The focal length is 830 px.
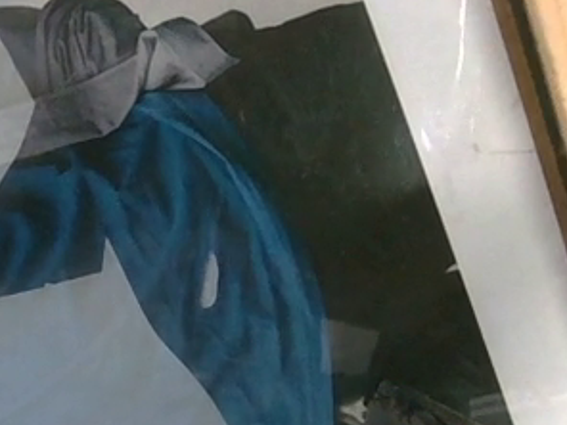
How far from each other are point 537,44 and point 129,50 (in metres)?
0.06

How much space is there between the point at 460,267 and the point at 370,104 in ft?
0.10

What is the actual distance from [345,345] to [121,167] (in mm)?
51

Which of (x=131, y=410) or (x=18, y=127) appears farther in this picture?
(x=131, y=410)

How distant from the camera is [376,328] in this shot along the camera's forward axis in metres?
0.15

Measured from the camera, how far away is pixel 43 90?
137 mm

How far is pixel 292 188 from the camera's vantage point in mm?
141

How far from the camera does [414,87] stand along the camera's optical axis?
13.3cm

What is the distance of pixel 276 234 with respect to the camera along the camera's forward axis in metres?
0.14

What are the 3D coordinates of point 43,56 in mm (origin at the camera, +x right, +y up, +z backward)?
(-39, 26, -134)

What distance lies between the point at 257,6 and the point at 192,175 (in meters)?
0.03

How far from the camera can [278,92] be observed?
0.442ft

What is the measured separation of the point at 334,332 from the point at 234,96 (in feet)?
0.15

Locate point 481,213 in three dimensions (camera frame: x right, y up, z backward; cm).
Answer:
(3.1, -0.1, -14.0)

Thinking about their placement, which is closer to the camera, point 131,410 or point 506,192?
point 506,192

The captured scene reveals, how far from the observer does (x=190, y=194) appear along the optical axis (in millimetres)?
142

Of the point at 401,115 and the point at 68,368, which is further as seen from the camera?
the point at 68,368

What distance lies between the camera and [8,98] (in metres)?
0.14

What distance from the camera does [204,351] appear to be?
154mm

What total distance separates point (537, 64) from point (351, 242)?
0.04m

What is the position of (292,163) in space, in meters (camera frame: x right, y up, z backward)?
(0.001, 0.008, -0.139)
